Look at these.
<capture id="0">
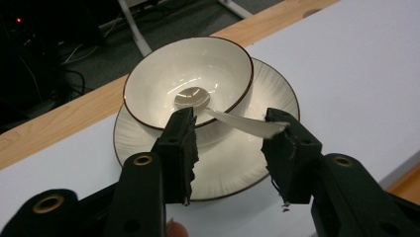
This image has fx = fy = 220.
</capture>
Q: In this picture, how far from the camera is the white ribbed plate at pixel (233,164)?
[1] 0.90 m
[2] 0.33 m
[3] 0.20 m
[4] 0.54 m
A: [3] 0.20 m
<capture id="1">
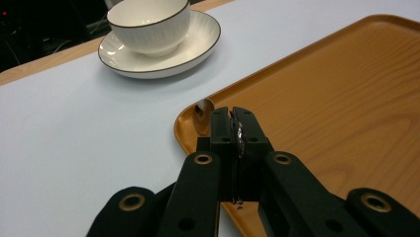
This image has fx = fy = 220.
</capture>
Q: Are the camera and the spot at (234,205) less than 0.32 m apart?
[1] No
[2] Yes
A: [2] Yes
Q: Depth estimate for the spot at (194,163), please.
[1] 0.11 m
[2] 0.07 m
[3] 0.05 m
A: [2] 0.07 m
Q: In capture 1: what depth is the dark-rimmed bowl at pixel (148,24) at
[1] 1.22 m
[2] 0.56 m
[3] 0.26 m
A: [3] 0.26 m
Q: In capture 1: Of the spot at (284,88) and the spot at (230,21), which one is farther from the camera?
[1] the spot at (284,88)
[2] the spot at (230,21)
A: [2] the spot at (230,21)
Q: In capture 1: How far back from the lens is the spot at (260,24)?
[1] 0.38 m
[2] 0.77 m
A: [1] 0.38 m
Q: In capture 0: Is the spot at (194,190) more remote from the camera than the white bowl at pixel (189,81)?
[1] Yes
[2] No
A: [2] No
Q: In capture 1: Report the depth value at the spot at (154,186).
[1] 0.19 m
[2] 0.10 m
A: [1] 0.19 m
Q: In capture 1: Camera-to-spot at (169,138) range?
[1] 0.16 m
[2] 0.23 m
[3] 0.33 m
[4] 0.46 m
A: [2] 0.23 m
